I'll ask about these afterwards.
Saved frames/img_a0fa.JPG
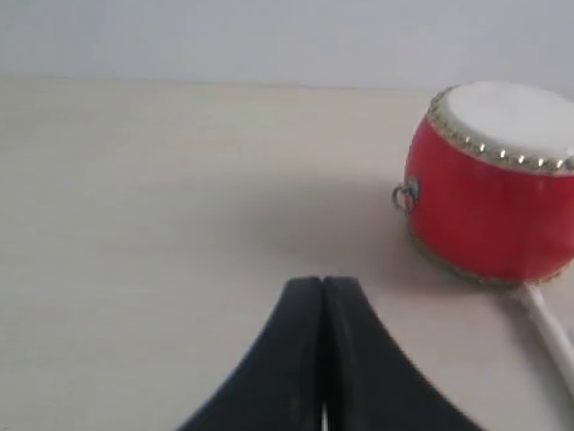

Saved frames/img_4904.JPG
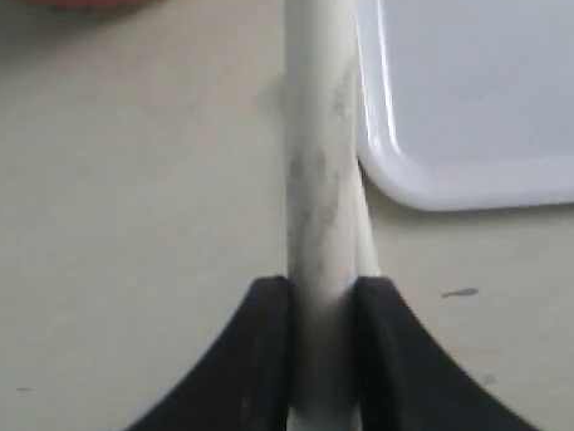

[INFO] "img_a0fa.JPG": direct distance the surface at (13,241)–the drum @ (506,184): 33 cm.
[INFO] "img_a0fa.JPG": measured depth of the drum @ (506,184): 38 cm.
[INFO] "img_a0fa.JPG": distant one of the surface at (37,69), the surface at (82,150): The surface at (37,69).
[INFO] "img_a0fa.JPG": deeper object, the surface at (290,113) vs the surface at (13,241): The surface at (290,113).
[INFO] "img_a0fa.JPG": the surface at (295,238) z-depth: 46 cm.
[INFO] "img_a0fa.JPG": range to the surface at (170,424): 33 cm.
